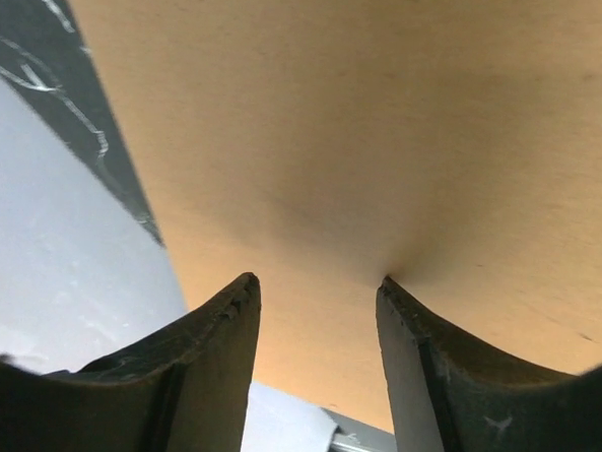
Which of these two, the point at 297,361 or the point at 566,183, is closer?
the point at 566,183

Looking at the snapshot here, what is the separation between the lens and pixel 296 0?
0.273 feet

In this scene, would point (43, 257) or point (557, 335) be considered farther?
point (43, 257)

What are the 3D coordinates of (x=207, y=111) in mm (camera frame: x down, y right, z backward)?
(-30, -24, -116)

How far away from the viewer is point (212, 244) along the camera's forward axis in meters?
0.175

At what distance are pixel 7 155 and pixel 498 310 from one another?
8.81 inches

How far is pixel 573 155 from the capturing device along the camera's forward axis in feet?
0.282

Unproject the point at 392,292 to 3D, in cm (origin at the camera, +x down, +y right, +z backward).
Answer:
(1.9, 2.6, -12.2)

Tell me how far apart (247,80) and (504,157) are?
0.061 meters

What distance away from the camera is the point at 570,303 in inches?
4.77

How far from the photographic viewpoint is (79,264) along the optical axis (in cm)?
24.2

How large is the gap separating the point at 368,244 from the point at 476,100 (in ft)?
0.200

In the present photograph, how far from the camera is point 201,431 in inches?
3.18

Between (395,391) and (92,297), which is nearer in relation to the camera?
(395,391)

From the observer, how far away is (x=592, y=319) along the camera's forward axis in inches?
4.83

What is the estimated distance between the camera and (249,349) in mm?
127

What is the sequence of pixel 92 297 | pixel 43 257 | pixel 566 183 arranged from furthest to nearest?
1. pixel 92 297
2. pixel 43 257
3. pixel 566 183

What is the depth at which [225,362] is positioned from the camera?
98 millimetres

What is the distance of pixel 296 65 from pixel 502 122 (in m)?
0.044

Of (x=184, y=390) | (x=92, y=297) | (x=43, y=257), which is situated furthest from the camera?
(x=92, y=297)

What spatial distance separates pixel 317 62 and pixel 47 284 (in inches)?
7.86

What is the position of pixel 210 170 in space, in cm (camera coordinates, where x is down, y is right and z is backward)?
(-1.7, -2.7, -13.6)
